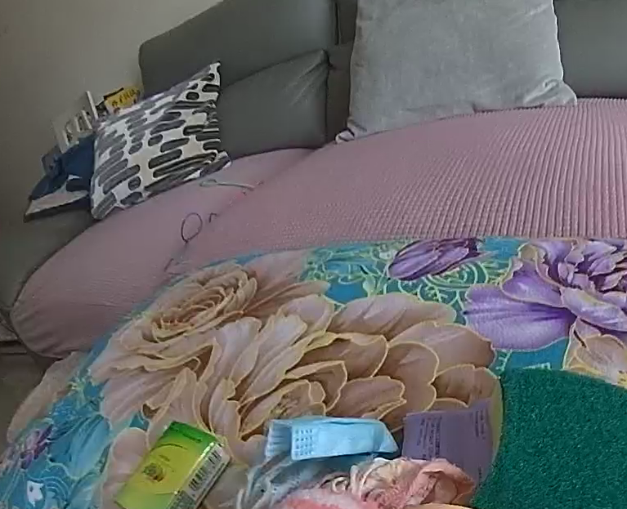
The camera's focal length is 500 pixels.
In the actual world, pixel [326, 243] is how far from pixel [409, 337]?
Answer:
The segment joining pixel [326, 243] and pixel [409, 337] has a length of 21.2 centimeters.
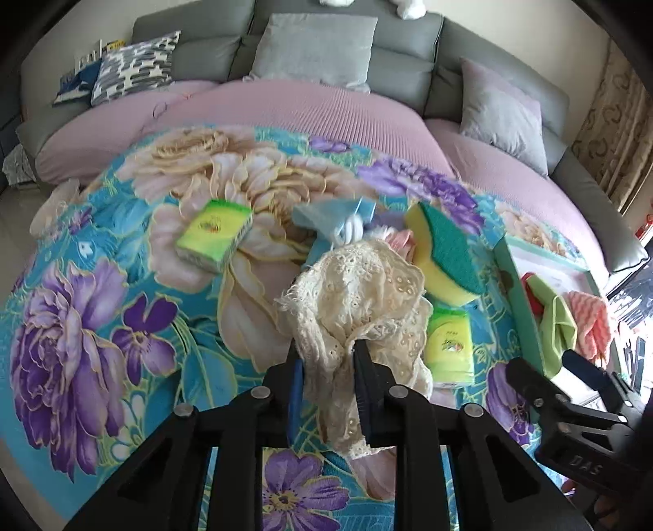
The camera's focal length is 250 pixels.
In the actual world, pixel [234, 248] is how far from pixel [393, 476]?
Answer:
The segment joining pixel [234, 248] and pixel [393, 476] has a length of 22.2 centimeters.
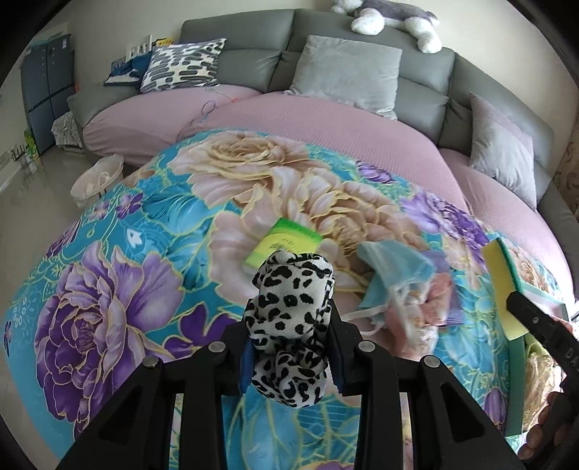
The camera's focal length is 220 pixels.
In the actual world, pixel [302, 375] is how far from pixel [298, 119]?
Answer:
The segment joining pixel [302, 375] and pixel [298, 119] has a length of 54.5 centimeters.
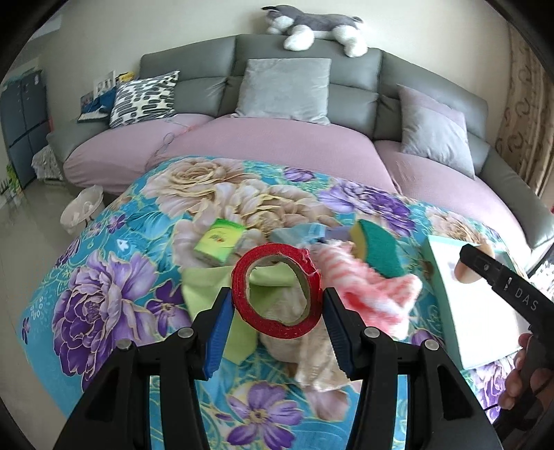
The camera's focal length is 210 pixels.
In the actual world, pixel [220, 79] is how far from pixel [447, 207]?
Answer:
The segment joining pixel [220, 79] and pixel [447, 207] has a length of 119.6 centimeters.
